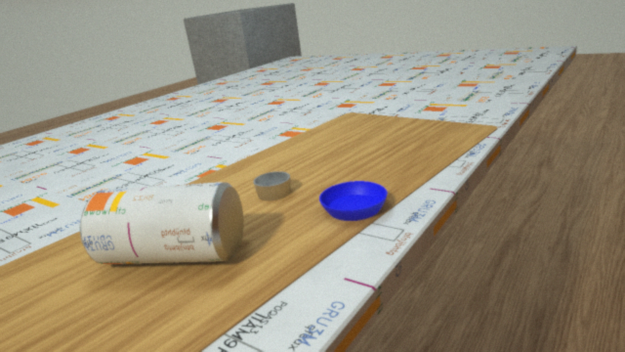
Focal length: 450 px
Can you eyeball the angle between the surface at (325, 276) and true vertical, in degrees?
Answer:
90
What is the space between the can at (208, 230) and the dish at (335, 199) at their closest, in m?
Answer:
0.075
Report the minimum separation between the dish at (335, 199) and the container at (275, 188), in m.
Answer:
0.049
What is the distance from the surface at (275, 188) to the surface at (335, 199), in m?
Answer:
0.066
